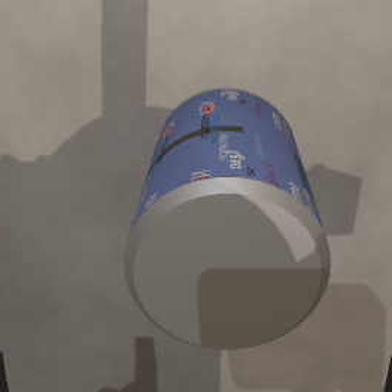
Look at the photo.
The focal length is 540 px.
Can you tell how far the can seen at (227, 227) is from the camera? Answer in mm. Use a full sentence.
The can seen at (227, 227) lies at roughly 182 mm from the camera.

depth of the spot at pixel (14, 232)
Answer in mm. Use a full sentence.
From where the picture was taken, the spot at pixel (14, 232) is about 317 mm away.

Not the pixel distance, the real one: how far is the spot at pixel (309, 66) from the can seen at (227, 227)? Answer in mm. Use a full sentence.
The actual distance between the spot at pixel (309, 66) and the can seen at (227, 227) is close to 121 mm.

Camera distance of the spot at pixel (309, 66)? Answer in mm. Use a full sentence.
The z-distance from the camera to the spot at pixel (309, 66) is 265 mm.

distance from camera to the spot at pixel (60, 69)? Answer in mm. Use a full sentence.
The camera depth at the spot at pixel (60, 69) is 272 mm.

